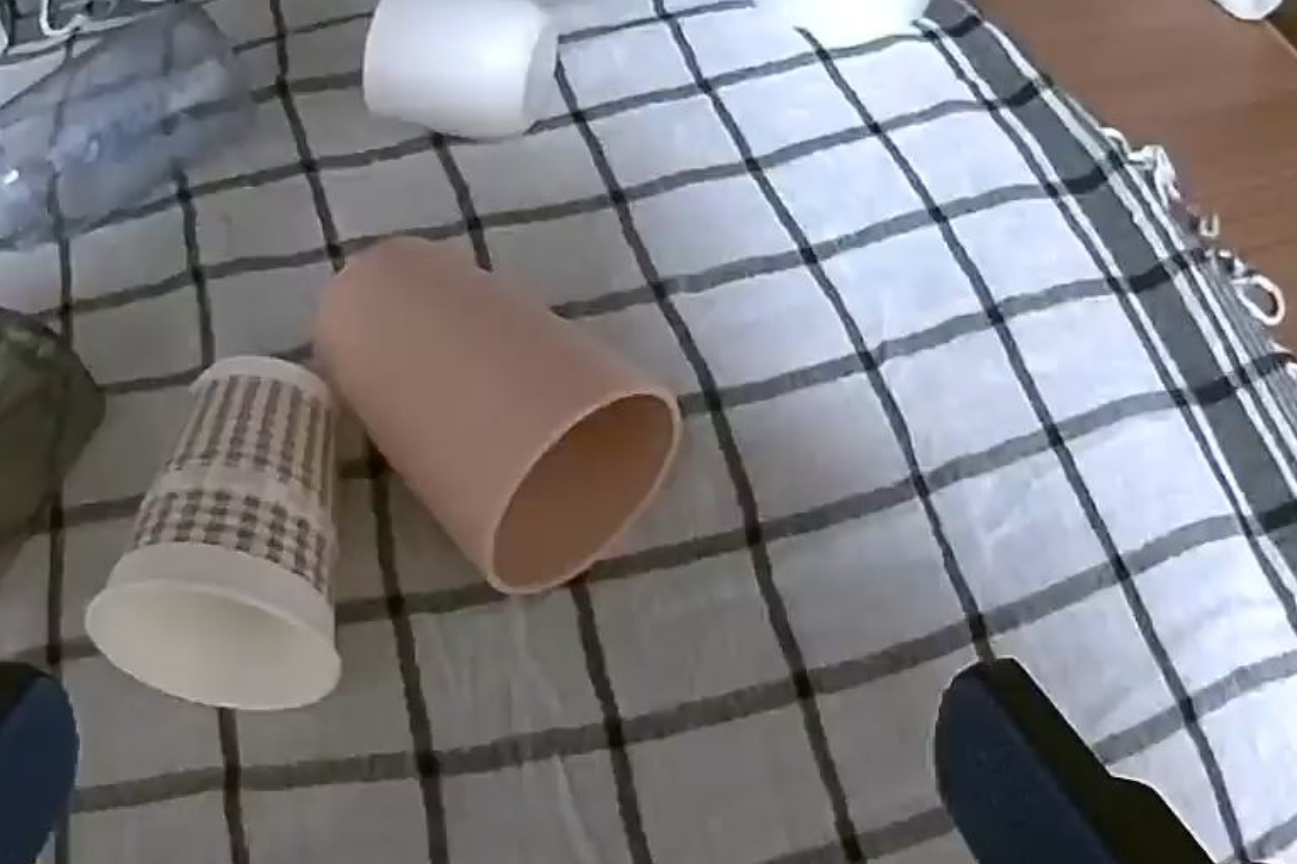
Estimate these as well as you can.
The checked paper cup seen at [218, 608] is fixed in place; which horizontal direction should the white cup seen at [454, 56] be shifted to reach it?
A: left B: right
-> A
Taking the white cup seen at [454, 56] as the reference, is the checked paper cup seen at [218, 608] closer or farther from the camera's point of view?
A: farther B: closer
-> B
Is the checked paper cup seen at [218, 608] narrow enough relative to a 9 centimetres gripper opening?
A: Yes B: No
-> A
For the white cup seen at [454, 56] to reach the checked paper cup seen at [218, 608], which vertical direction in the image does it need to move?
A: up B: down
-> B
